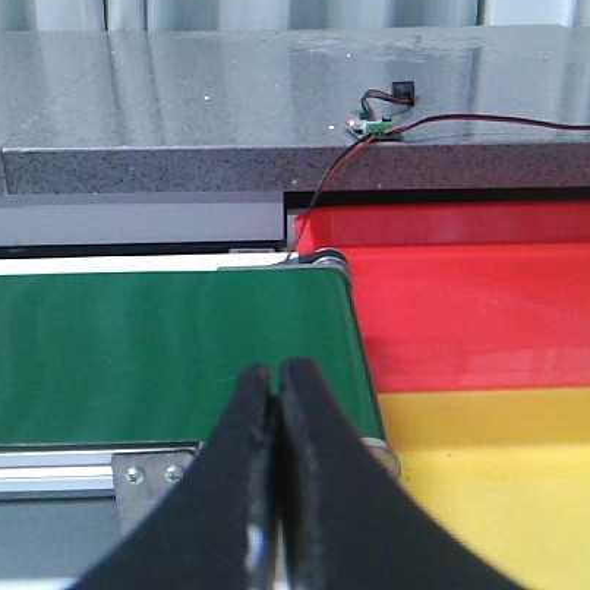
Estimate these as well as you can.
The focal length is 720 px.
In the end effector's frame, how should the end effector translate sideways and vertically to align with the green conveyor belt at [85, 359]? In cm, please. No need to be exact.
9 cm to the left, then 11 cm down.
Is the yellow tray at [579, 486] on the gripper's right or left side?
Right.
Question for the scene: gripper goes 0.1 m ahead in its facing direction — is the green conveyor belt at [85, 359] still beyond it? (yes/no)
Yes.
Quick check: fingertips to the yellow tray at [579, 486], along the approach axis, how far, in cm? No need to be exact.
19 cm.
